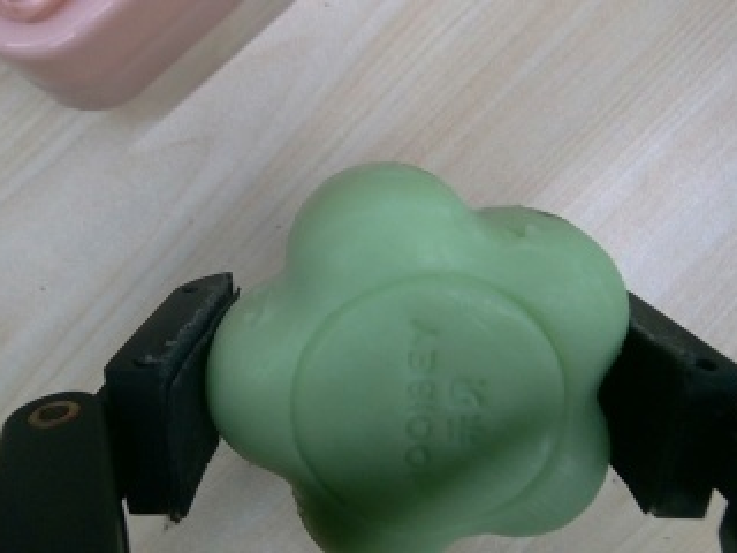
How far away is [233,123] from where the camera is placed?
14.5 centimetres

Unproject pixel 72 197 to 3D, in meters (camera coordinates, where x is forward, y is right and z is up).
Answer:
(0.141, -0.086, 0.023)

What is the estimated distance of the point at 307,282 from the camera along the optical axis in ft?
0.217

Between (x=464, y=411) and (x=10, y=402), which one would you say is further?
(x=10, y=402)

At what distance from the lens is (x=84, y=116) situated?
0.141 meters

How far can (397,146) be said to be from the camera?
149 millimetres

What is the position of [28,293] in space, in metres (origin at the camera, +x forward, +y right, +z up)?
(0.141, -0.099, -0.005)

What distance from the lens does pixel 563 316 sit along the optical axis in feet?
0.223

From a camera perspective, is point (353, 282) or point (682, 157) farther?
point (682, 157)

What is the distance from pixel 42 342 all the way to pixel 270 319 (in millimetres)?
110

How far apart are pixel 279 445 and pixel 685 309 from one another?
143mm

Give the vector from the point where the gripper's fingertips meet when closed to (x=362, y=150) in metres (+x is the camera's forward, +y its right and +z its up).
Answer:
(0.034, -0.008, 0.045)

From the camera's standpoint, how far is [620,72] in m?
0.155

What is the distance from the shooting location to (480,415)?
0.069 m

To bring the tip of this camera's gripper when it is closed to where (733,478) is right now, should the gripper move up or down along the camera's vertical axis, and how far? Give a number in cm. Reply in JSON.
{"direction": "down", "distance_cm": 1.9}

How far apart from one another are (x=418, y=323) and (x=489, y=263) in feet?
0.040

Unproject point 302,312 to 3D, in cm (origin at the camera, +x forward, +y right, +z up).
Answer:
(6.7, -0.9, -0.5)

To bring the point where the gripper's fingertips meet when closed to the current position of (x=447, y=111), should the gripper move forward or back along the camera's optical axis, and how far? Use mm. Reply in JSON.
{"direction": "forward", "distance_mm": 36}

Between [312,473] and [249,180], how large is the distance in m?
0.097

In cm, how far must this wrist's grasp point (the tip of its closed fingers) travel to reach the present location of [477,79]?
8.1

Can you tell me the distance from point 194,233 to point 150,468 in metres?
0.089

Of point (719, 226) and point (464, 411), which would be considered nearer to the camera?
point (464, 411)

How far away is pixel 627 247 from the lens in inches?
6.16

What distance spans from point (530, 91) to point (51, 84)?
0.133m

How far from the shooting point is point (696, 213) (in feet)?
0.519
